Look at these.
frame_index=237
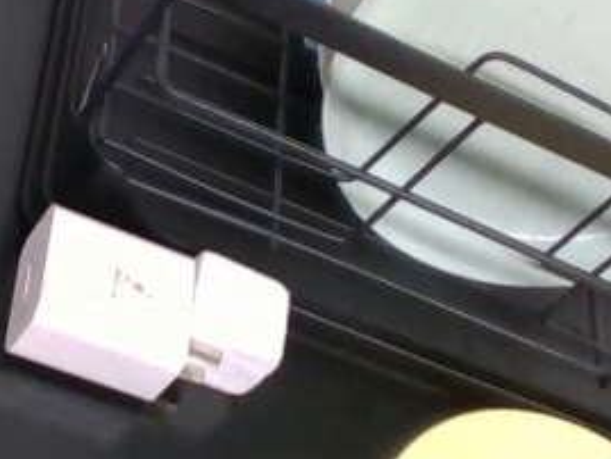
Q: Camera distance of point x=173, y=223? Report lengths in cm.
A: 48.0 cm.
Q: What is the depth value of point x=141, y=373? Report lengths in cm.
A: 44.4 cm.
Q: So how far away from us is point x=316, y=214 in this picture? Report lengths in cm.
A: 52.2 cm.
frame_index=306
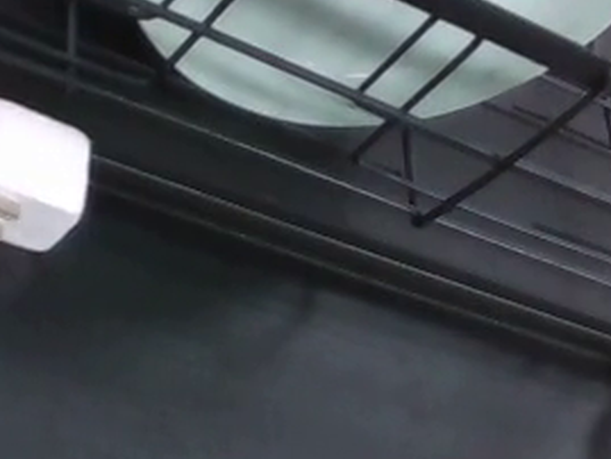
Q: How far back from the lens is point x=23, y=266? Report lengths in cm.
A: 45.0 cm.
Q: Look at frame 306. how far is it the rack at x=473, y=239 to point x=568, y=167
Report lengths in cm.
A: 9.9 cm.
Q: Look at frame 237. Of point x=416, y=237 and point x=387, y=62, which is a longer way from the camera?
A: Point x=416, y=237.
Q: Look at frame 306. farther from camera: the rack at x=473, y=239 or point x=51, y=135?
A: The rack at x=473, y=239.
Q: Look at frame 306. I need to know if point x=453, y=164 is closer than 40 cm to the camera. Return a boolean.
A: False
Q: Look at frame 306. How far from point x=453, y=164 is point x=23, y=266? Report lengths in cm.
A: 21.1 cm.
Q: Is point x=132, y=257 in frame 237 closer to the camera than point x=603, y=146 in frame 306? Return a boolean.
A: True
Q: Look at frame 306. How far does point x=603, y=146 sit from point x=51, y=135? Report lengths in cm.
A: 30.7 cm.
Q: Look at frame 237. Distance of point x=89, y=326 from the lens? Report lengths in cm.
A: 43.1 cm.
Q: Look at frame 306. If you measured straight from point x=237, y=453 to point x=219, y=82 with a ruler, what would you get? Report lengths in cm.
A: 13.7 cm.
